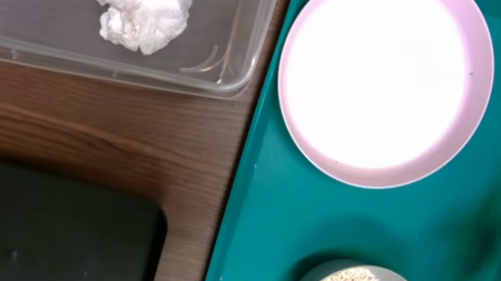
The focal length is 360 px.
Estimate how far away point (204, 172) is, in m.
0.336
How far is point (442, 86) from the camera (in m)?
0.326
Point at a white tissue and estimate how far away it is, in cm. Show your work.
Position in the image: (144, 19)
Opposite edges: (100, 21), (186, 21)
Span in pixels = 186 - 100 = 86 px
True span ~ 7.0 cm
Depth = focal length * true span / span in pixels = 360 * 7.0 / 86 = 29.3 cm
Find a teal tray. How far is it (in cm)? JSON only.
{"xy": [445, 229], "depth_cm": 35.4}
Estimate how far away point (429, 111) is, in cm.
32.9
